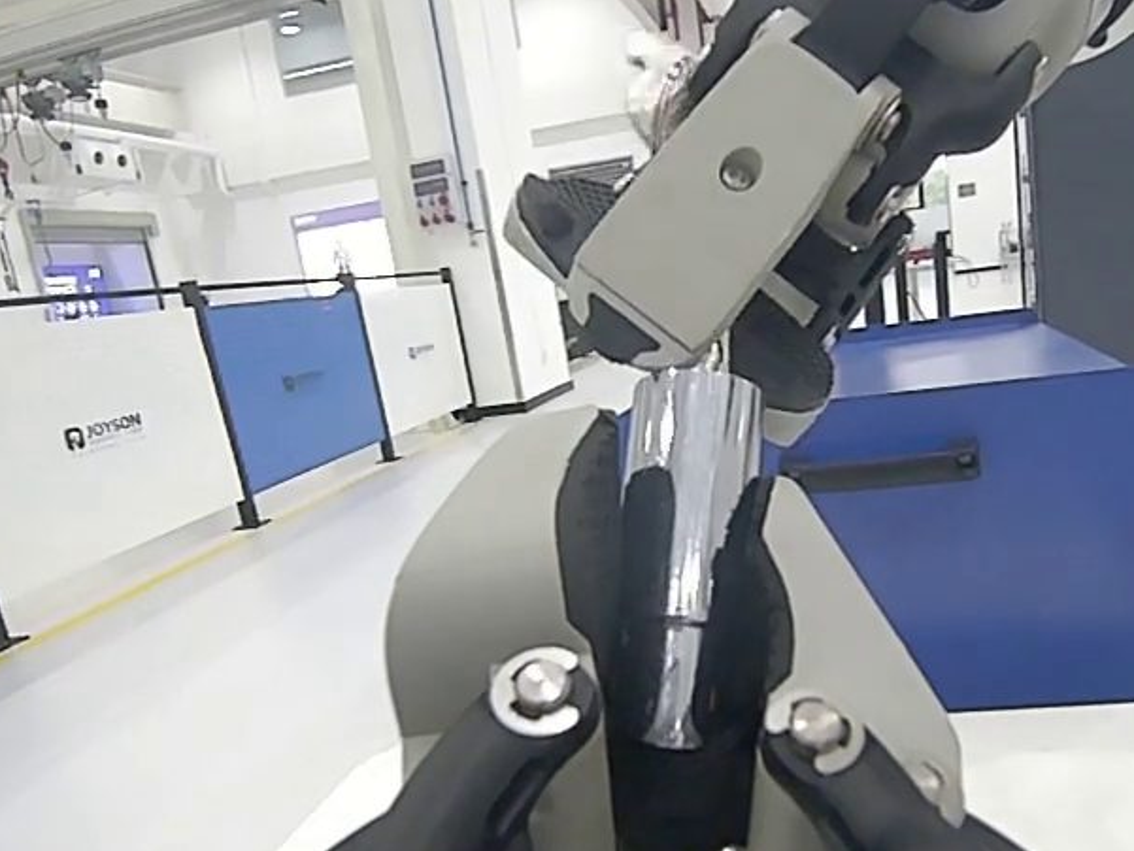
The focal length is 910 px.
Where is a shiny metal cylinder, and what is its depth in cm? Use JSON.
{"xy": [699, 421], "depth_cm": 12.5}
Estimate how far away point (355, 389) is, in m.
5.402
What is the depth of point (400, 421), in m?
5.860
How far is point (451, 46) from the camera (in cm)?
540.9
